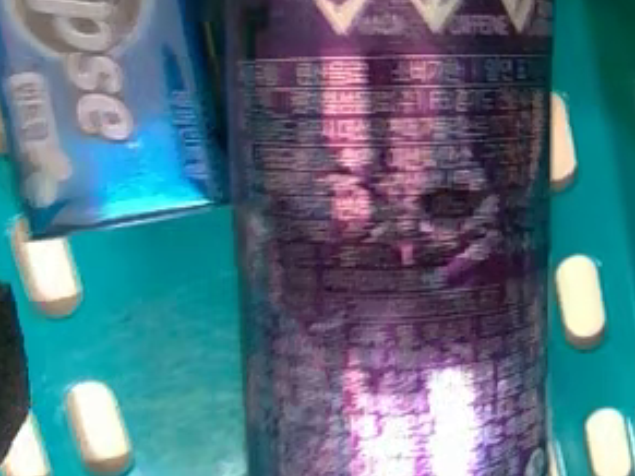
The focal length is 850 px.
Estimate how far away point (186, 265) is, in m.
0.179
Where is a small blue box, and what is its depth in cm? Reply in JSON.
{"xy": [81, 1], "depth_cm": 14.5}
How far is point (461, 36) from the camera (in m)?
0.118
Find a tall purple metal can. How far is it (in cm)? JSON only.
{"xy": [396, 210], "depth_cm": 12.0}
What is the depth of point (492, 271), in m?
0.125
